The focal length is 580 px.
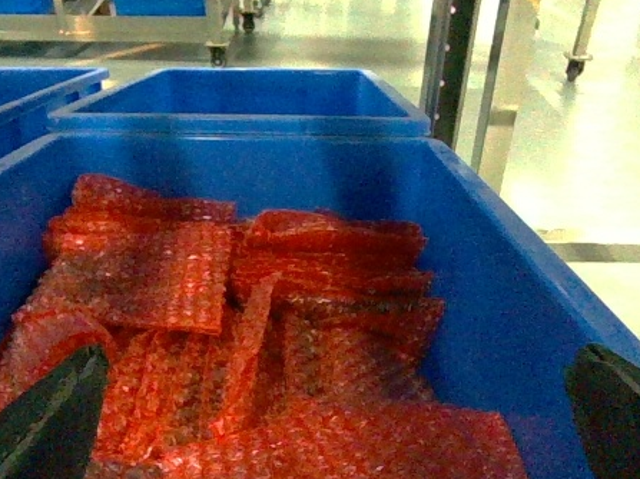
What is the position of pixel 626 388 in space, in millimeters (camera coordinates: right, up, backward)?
(47, -23, -91)

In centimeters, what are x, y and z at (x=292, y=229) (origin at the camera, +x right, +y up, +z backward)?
(-2.1, 0.7, -43.1)

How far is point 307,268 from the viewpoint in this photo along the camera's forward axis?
419 millimetres

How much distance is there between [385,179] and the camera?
1.722ft

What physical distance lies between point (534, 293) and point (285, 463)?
136 millimetres

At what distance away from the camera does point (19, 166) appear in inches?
16.08

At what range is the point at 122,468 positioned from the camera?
0.25 meters

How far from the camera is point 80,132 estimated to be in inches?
19.39

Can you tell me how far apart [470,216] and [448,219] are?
4.5cm

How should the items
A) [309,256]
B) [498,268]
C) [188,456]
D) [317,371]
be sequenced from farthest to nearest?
[309,256]
[317,371]
[498,268]
[188,456]

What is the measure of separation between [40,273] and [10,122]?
262 millimetres

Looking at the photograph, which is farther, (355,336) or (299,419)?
(355,336)

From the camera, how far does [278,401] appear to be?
1.066 ft

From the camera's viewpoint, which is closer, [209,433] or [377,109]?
[209,433]

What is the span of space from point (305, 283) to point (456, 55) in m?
0.48

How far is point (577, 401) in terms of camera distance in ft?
0.34

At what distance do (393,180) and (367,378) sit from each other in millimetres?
211

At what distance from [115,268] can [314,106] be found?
1.991 feet

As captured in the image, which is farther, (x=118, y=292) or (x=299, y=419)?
(x=118, y=292)

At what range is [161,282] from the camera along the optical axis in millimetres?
385

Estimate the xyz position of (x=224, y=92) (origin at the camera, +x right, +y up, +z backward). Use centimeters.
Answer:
(-15.7, 24.0, -92.6)

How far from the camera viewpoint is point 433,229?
1.484ft

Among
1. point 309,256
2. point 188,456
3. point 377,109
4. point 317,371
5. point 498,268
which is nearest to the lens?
point 188,456
